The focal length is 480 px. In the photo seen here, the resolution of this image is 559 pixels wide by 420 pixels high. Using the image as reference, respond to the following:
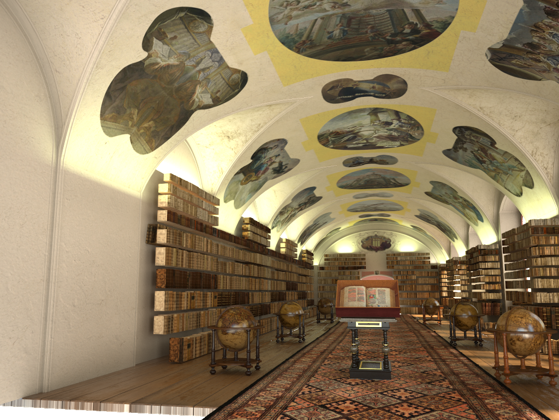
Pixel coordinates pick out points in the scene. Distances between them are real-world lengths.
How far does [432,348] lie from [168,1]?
11857 millimetres

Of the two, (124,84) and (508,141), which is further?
(508,141)

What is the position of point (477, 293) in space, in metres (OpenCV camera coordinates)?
(9.22, 3.43, 22.54)

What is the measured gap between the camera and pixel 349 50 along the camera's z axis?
1170 cm

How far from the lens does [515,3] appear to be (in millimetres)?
8839

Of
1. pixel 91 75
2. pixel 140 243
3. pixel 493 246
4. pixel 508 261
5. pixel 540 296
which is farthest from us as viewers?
pixel 493 246

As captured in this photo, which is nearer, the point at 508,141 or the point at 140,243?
the point at 140,243

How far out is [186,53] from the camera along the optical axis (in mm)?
10017

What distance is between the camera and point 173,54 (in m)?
9.82

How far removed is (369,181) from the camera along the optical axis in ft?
83.8

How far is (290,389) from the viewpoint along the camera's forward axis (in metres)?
8.54

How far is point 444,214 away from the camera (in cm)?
2931

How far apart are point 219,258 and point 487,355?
9.41 meters

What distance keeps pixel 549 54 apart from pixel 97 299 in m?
10.5

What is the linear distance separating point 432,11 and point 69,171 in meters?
7.89

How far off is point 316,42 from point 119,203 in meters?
5.85

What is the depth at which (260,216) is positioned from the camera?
79.3 feet

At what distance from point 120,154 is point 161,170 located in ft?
9.03

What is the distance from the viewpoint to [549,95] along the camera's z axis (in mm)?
11042

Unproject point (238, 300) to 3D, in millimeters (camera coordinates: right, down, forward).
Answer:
(-1535, 3005, 18031)

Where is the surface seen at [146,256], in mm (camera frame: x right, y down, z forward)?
(-3425, 953, 12472)

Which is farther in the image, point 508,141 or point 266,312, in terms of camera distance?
point 266,312

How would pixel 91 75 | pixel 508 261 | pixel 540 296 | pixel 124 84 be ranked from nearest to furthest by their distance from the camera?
pixel 91 75 → pixel 124 84 → pixel 540 296 → pixel 508 261
